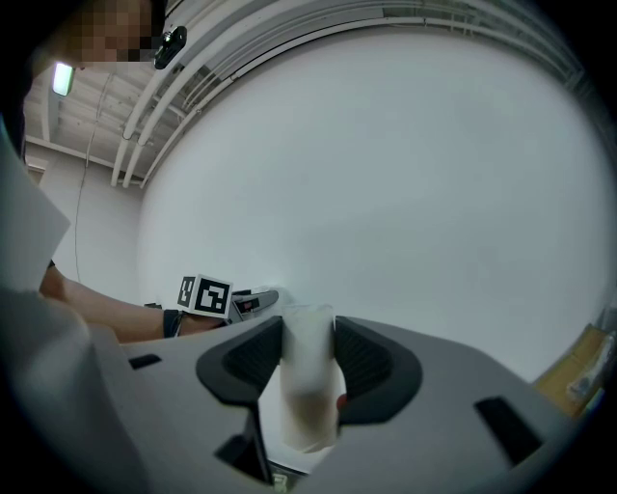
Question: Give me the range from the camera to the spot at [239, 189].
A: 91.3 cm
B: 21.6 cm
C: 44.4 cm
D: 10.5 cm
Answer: C

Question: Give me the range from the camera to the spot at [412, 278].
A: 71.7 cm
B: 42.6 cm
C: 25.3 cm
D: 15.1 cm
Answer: C

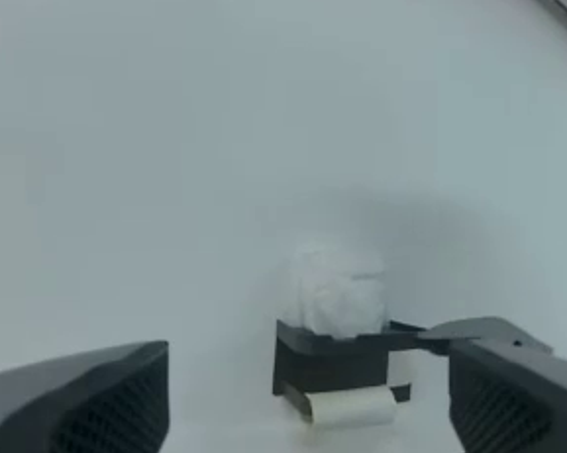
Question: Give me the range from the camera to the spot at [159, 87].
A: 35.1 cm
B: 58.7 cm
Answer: A

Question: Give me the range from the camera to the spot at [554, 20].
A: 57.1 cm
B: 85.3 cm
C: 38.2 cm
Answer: B

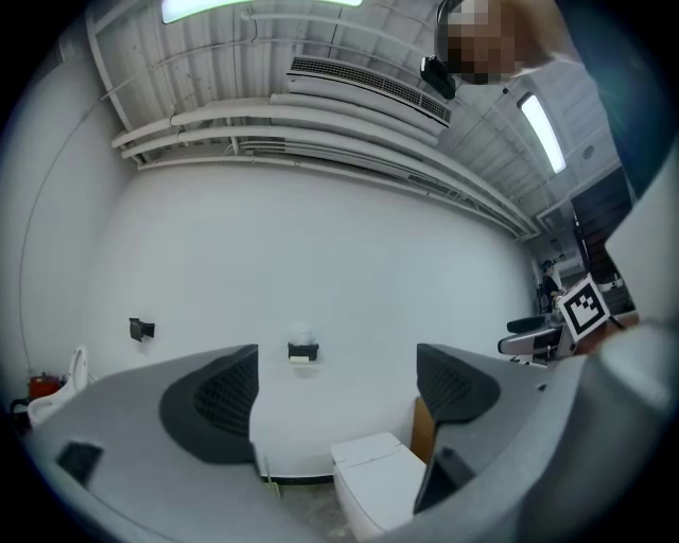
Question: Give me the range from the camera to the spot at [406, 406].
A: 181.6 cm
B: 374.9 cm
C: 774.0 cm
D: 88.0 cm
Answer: D

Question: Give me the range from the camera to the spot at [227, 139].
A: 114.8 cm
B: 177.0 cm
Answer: A

